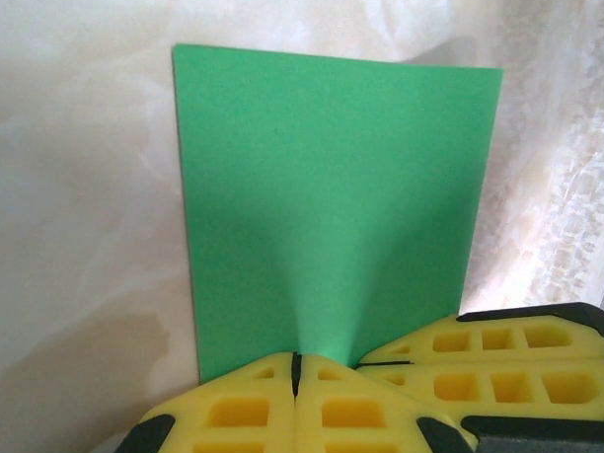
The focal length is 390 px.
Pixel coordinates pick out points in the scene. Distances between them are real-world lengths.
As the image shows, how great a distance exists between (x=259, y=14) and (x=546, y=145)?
0.161 m

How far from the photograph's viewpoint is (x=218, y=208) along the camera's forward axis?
0.215 ft

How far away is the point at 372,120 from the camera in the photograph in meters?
0.085

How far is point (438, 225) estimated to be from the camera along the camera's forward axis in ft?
0.381

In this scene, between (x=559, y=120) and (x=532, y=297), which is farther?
(x=532, y=297)

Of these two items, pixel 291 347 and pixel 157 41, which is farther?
pixel 291 347

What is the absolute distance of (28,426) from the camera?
0.054m

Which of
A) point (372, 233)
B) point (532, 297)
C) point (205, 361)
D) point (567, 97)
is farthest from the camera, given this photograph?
point (532, 297)

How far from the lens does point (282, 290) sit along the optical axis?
0.266 feet

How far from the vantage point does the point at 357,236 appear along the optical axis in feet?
0.302

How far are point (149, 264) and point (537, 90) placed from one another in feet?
0.507

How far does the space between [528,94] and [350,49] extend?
10.0 cm

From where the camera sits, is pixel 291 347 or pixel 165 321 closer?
pixel 165 321

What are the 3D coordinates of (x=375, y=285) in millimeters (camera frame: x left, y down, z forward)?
(-20, 16, 104)

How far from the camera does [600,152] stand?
0.247 m

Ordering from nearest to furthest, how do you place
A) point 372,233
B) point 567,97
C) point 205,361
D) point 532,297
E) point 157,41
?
point 157,41 < point 205,361 < point 372,233 < point 567,97 < point 532,297

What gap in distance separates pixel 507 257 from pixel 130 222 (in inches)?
6.82

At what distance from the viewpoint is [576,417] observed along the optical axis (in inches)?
3.07

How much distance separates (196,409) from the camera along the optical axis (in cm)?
6.6

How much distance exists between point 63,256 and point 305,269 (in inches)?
1.84

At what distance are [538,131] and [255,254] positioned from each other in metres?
0.145

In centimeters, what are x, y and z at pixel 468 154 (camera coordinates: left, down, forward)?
(-4.8, -2.1, 11.3)

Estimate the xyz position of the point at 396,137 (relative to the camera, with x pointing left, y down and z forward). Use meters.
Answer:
(-0.022, -0.021, 0.091)
